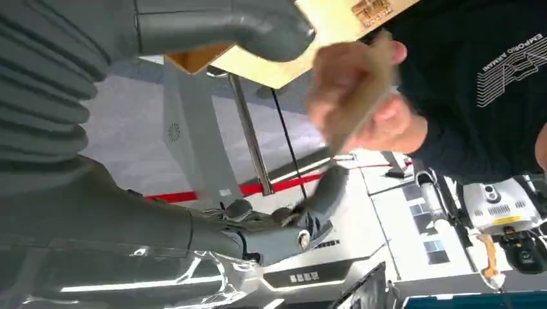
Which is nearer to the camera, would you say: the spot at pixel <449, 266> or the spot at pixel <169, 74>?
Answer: Should be the spot at pixel <169, 74>.
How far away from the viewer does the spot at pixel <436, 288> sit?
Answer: Depth: 457 cm.
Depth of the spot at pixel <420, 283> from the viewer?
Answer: Close to 472 cm.
